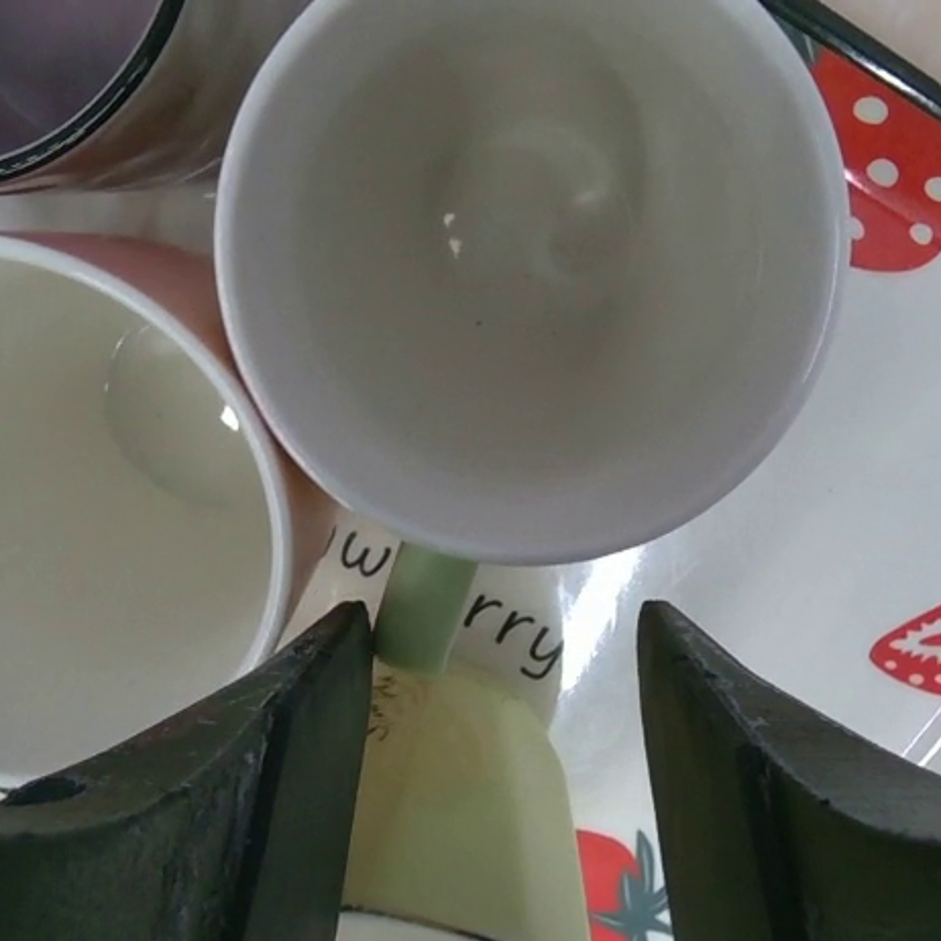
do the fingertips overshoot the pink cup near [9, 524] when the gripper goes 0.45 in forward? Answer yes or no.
no
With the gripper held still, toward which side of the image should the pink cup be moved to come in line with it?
right
